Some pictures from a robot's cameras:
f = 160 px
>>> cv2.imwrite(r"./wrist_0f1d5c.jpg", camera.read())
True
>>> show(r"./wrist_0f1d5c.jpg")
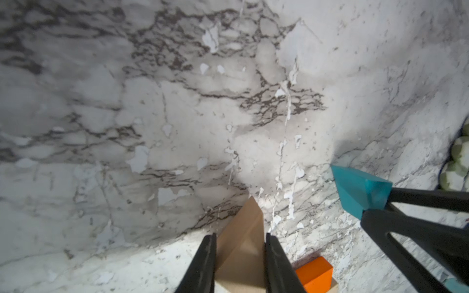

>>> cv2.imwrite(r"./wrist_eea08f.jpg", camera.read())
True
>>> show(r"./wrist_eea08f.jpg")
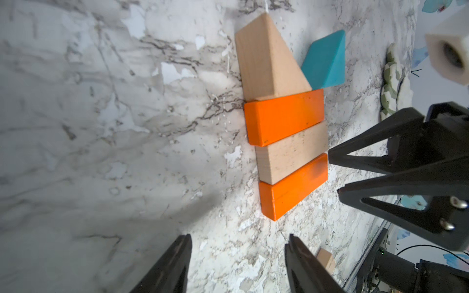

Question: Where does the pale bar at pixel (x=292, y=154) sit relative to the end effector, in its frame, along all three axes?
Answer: Right by 45mm, up by 25mm, forward by 54mm

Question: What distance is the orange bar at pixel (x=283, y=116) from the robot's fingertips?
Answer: Around 83mm

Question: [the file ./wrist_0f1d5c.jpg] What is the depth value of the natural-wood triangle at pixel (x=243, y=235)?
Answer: Around 82mm

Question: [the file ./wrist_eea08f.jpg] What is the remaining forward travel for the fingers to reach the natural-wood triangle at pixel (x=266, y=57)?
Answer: Around 44mm

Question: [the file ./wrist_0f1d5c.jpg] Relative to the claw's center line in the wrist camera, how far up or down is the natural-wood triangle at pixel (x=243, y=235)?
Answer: Up by 15mm

